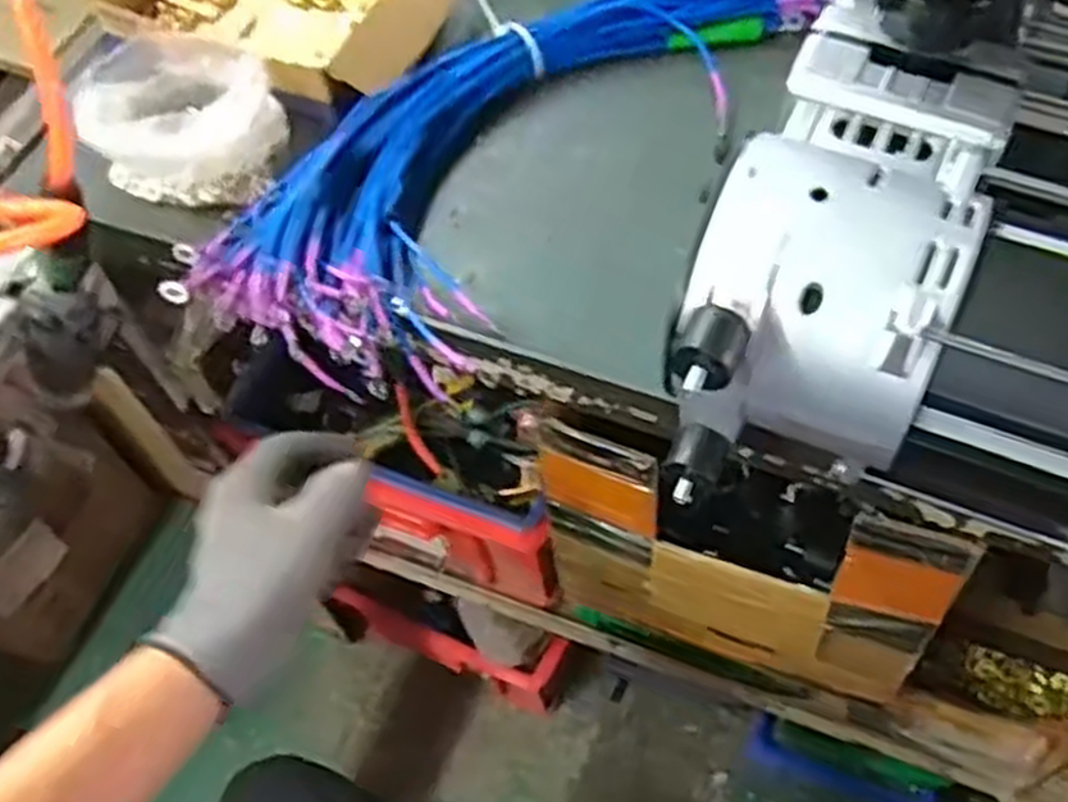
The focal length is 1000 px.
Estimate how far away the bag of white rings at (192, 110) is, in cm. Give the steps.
Opposite edges: (72, 118), (288, 118)
True size ≈ 12.8 cm
Size in pixels = 288 - 72 = 216 px
Distance from the camera = focal length · true size / size in pixels = 1000 · 12.8 / 216 = 59.3 cm
